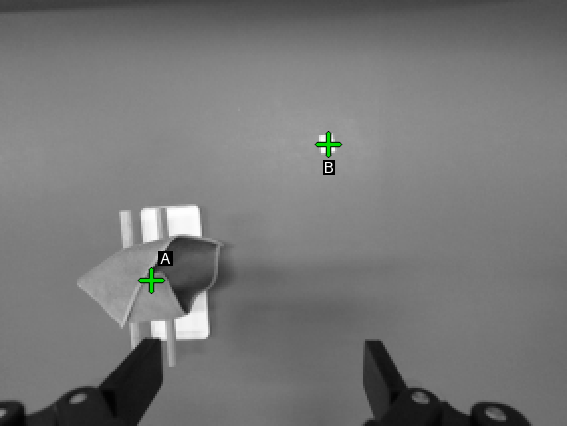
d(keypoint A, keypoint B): 13.9 inches
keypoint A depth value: 18.8 inches
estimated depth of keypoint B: 23.0 inches
